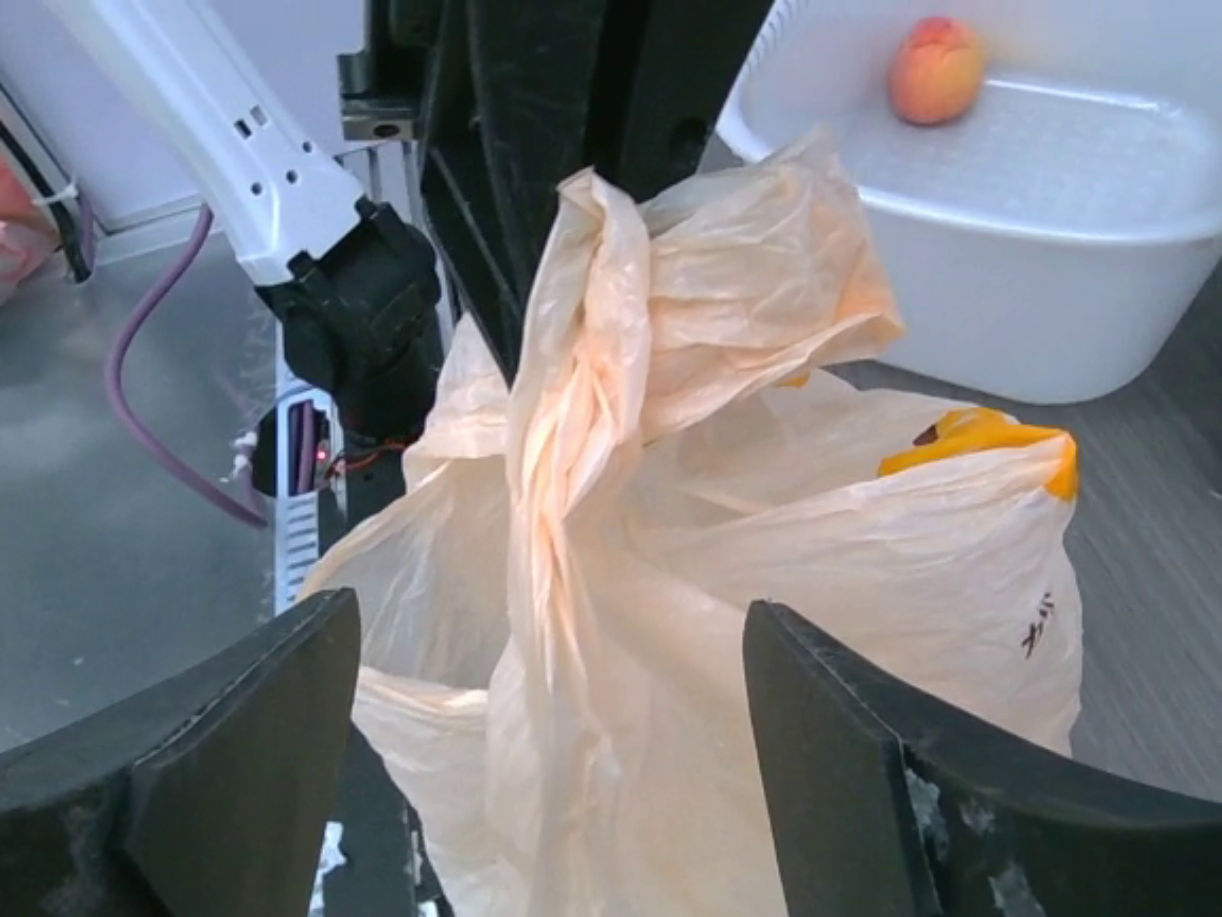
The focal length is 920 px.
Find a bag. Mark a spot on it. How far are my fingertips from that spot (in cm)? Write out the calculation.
Where the fingertips would meet: pixel (541, 616), depth ~ 14.9 cm
Bag: pixel (677, 482), depth ~ 20.5 cm
Ahead = object depth - fingertip depth = 20.5 - 14.9 = 5.6 cm
Right of the fingertips ~ 2.9 cm
Down from the fingertips ~ -2.3 cm
Distance = sqrt(ahead**2 + right**2 + down**2) = sqrt(5.6**2 + 2.9**2 + (-2.3)**2) = 6.7 cm
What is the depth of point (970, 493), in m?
0.183
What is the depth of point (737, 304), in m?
0.171
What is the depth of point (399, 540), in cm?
25.4
